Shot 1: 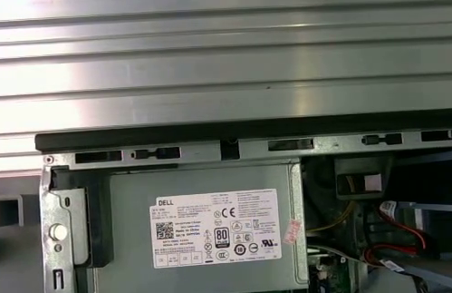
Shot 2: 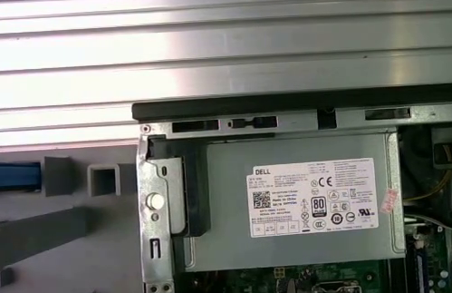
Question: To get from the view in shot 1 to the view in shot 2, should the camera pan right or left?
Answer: Left.

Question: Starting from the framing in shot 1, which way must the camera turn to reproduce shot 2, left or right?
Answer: Left.

